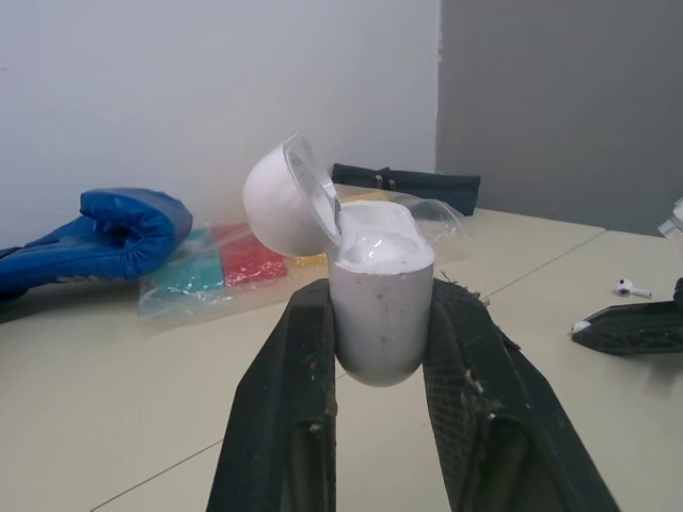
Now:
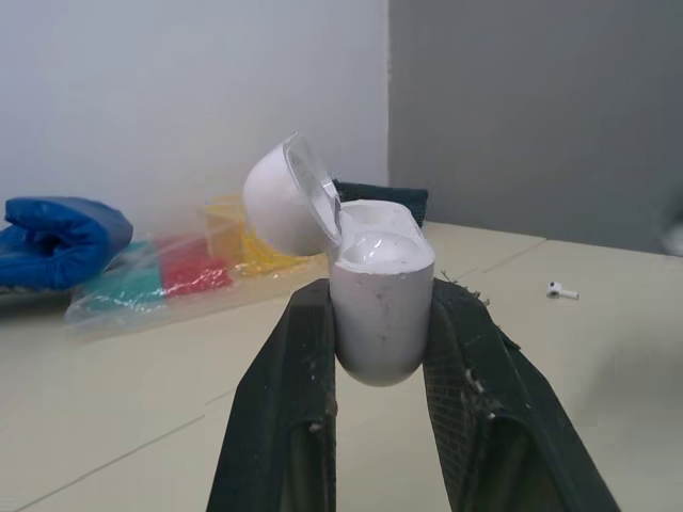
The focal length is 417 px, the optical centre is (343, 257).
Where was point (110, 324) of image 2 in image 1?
[180, 314]
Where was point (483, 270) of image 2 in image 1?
[543, 264]
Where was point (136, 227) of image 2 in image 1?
[195, 217]
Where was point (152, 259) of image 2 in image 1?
[213, 250]
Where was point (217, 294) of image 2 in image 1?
[277, 286]
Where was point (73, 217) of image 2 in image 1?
[143, 210]
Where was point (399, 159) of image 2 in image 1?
[449, 144]
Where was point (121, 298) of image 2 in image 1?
[188, 289]
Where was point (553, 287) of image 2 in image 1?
[623, 285]
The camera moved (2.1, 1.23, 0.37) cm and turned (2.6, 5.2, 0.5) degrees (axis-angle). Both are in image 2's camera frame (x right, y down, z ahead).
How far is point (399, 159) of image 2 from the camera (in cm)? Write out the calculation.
Same point in image 1: (449, 144)
Lens distortion: small
Corrected for the turn = (449, 144) rotated by (-2.6, -5.2, -0.5) degrees = (408, 165)
Parallax in x = 408 - 399 = 9 px, too small to triangulate
Depth by eye ≈ 97.6 cm
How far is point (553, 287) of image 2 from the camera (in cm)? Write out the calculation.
Same point in image 1: (623, 285)
Lens distortion: small
Corrected for the turn = (623, 285) rotated by (-2.6, -5.2, -0.5) degrees = (572, 300)
Parallax in x = 572 - 553 = 19 px
Pixels from centre = 572 - 343 = 229 px
Depth = (focal length · move right - pixels from centre · move ahead) / parallax = (417 · 2.1 - 229 · 0.37) / 19 = (875.7 - 84.73) / 19 = 790.97 / 19 = 41.6 cm
